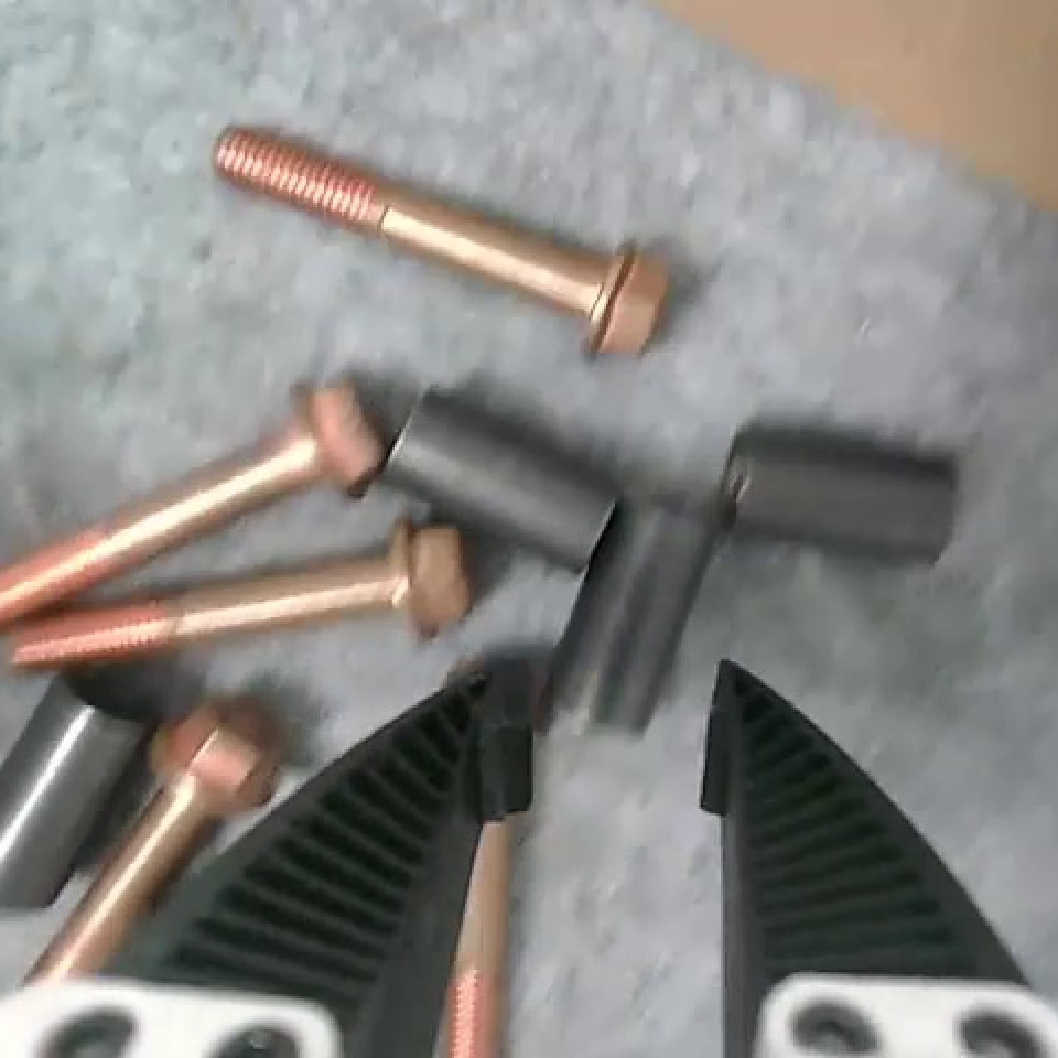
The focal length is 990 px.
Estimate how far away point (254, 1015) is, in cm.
7.3
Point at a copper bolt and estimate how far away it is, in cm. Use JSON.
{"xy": [616, 292], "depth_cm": 15.1}
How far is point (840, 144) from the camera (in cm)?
16.8
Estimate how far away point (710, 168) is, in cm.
16.7
